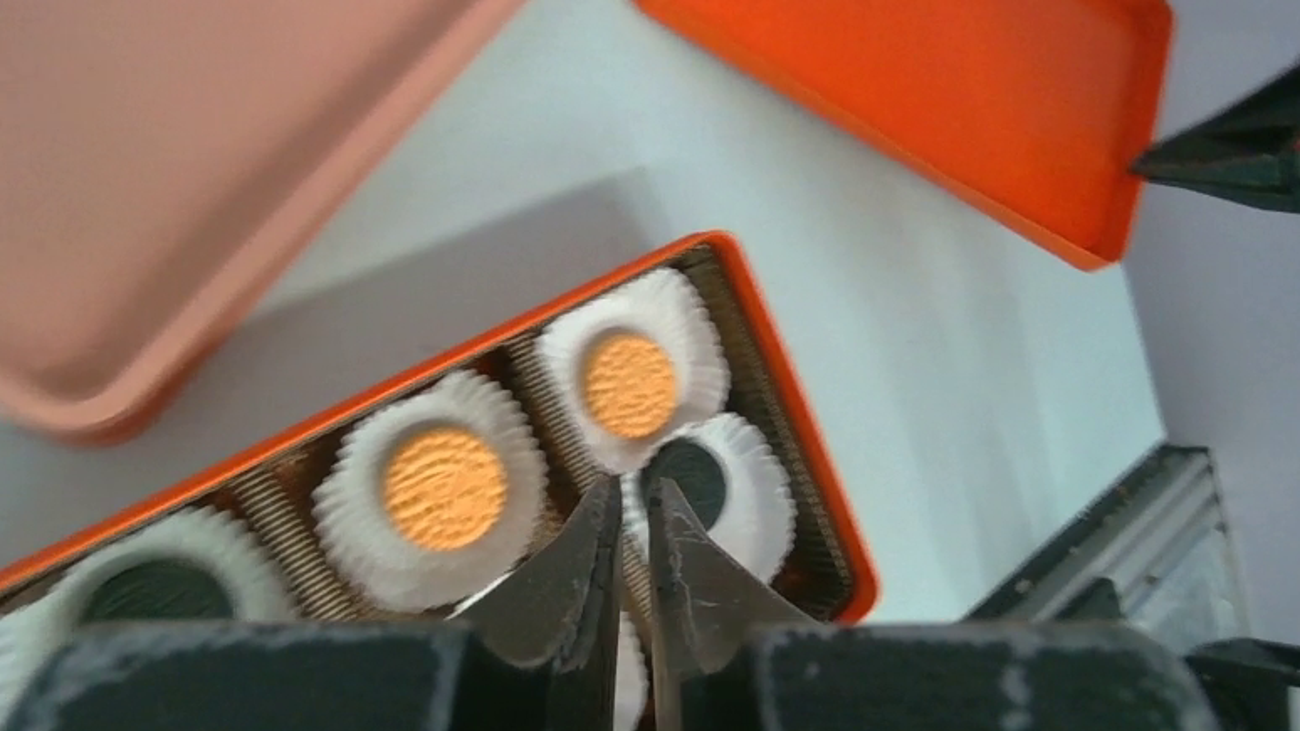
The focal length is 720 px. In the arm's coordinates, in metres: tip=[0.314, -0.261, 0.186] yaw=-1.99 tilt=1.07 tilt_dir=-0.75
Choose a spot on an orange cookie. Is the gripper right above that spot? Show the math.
Orange cookie: at (442, 479)
Going straight down, the gripper lands at: (433, 484)
Gap right in the image ~ 0.004 m
Gap up in the image ~ 0.002 m
Image right, in the arm's axes = (cos(yaw), sin(yaw)) = (cos(-1.99), sin(-1.99)) = (-0.407, -0.913)
Image up, in the arm's axes = (-sin(yaw), cos(yaw)) = (0.913, -0.407)
Move = gap right * image right + gap up * image up = 0.004 * (-0.407, -0.913) + 0.002 * (0.913, -0.407) = (0.000, -0.004) m
New position = tip + move = (0.314, -0.261) + (0.000, -0.004) = (0.314, -0.265) m
Distance to move = sqrt(0.000**2 + (-0.004)**2) = 0.004 m
Lined up (within 0.02 m)? 0.004 < 0.02, so yes
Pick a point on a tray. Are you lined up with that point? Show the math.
Tray: at (155, 133)
Going straight down, the gripper lands at: (433, 484)
Gap right in the image ~ -0.099 m
Gap up in the image ~ 0.122 m
Image right, in the arm's axes = (cos(yaw), sin(yaw)) = (cos(-1.99), sin(-1.99)) = (-0.407, -0.913)
Image up, in the arm's axes = (-sin(yaw), cos(yaw)) = (0.913, -0.407)
Move = gap right * image right + gap up * image up = -0.099 * (-0.407, -0.913) + 0.122 * (0.913, -0.407) = (0.152, 0.041) m
New position = tip + move = (0.314, -0.261) + (0.152, 0.041) = (0.466, -0.220) m
Distance to move = sqrt(0.152**2 + 0.041**2) = 0.157 m
Lined up (within 0.02 m)? 0.157 >= 0.02, so no
